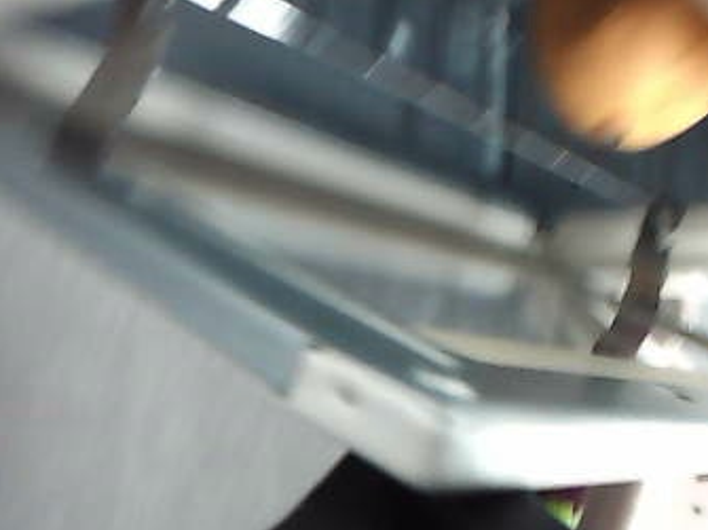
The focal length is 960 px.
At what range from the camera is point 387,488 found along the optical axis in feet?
0.338

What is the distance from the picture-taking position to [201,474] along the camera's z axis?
0.314 meters

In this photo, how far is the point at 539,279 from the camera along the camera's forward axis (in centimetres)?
43.0

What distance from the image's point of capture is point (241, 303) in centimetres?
10.7

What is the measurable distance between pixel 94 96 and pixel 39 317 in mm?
113

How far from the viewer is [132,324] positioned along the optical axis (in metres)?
0.296

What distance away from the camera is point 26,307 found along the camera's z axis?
0.270m

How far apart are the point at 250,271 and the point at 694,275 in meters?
0.285

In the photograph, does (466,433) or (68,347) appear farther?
(68,347)

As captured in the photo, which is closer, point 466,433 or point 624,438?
point 466,433

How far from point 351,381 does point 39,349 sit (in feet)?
0.638

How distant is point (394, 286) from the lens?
0.373 metres

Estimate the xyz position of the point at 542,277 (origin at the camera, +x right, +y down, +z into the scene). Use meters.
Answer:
(0.085, 0.006, 0.430)

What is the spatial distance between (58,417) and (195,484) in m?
0.056

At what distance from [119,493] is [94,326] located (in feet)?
0.164

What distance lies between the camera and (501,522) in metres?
0.094

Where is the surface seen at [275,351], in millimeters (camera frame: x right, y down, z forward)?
(-8, 9, 104)

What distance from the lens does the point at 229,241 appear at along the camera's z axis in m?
0.131

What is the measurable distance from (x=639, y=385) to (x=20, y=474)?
172mm

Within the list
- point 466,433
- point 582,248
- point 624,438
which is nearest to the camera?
point 466,433

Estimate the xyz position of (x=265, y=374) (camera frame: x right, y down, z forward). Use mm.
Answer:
(-9, 12, 104)

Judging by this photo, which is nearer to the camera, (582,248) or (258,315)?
(258,315)

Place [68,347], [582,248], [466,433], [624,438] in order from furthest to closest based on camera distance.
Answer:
1. [582,248]
2. [68,347]
3. [624,438]
4. [466,433]
